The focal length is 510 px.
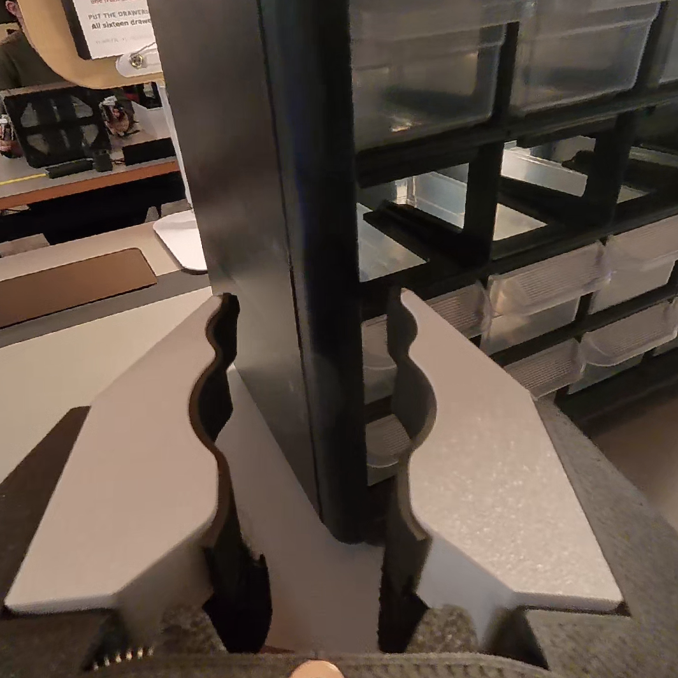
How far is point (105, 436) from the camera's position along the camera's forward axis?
0.274 feet

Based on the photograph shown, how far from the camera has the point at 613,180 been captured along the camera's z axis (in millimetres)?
193

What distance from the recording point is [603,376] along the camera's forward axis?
26.2 cm

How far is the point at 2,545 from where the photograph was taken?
0.066 m

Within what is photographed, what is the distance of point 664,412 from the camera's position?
0.910 ft

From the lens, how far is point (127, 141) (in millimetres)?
1722

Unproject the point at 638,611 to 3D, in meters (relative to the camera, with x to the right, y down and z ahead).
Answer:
(0.035, 0.032, 0.062)

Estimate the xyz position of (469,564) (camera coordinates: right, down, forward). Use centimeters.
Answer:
(1.7, 2.9, 6.7)

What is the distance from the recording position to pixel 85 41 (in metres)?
0.433

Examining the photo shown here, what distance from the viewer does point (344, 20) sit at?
0.112m

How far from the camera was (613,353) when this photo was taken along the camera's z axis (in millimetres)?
234

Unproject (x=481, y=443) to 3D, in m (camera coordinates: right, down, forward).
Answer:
(0.023, 0.017, 0.085)
